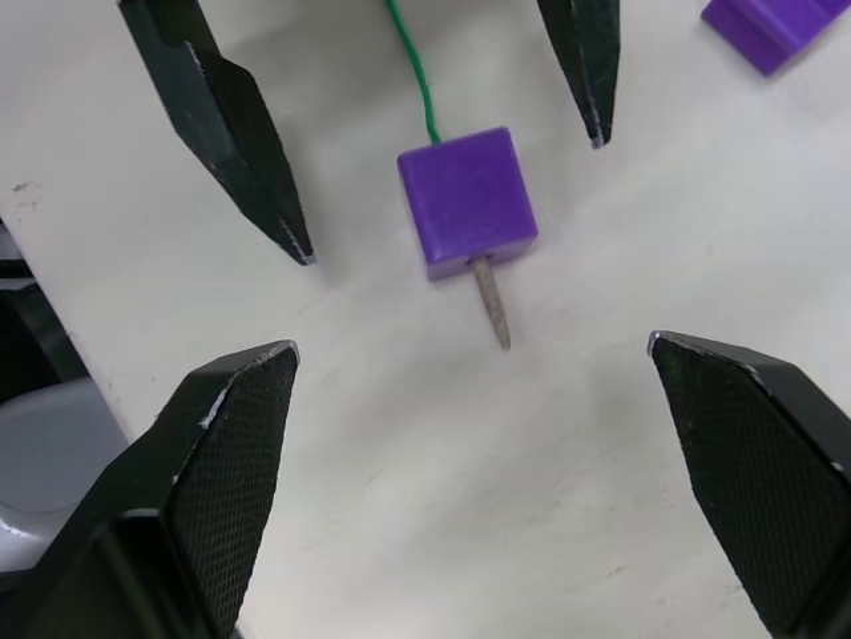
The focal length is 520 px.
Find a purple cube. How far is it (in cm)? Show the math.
Pixel: (471, 209)
Edge pixels: (452, 141), (483, 256)
Size in the image = √((483 - 452)² + (256 - 141)²) = 119 px
True size ≈ 3.0 cm
Depth = focal length × true size / size in the image = 520 × 3.0 / 119 = 13.1 cm
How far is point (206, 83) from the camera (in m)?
0.106
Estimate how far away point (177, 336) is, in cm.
14.6
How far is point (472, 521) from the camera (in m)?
0.136
